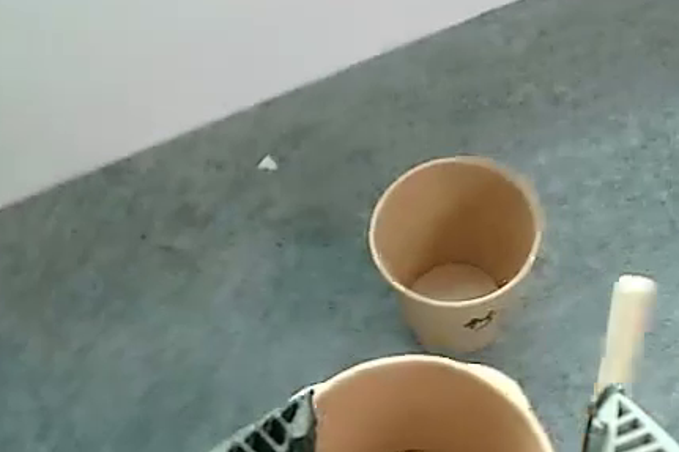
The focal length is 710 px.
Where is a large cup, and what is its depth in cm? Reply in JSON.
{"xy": [457, 224], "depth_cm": 37.9}
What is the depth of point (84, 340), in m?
0.425
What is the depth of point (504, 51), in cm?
47.3
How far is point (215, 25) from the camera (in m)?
0.430
